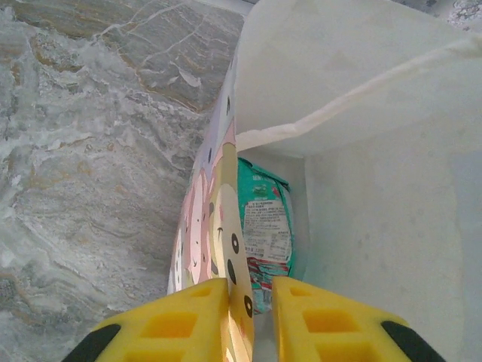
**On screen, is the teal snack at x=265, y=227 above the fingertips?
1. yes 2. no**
1

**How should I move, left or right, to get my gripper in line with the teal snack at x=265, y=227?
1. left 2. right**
2

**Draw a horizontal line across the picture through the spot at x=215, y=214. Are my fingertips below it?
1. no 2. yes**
2

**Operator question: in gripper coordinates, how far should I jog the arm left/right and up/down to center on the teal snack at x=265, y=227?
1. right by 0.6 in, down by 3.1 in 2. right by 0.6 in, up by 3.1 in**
1

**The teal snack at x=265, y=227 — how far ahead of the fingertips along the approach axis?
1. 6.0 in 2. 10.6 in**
1

